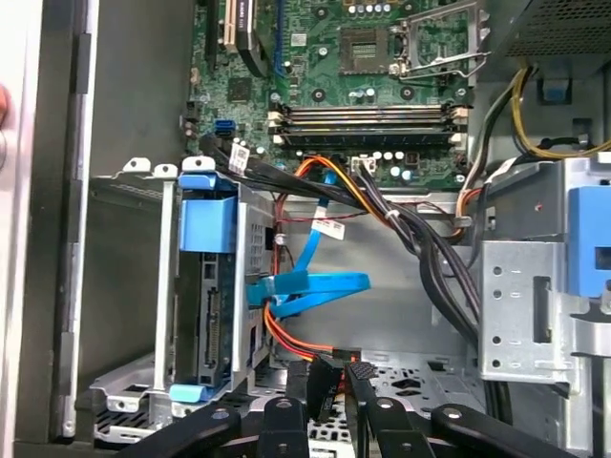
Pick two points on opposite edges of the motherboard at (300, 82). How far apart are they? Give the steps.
Actual size ≈ 24.3 cm
Opposite edges: (191, 72), (469, 98)
Apparent size = sqrt((469 - 191)^2 + (98 - 72)^2) = 279 px
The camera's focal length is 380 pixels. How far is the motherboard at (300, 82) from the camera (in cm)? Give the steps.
Depth = focal length * actual size / apparent size = 380 * 24.3 / 279 = 33.1 cm
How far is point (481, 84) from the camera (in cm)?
31.9
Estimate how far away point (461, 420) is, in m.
0.10
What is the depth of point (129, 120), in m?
0.25
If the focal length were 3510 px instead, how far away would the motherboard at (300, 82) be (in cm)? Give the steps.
Depth = focal length * actual size / apparent size = 3510 * 24.3 / 279 = 305.7 cm
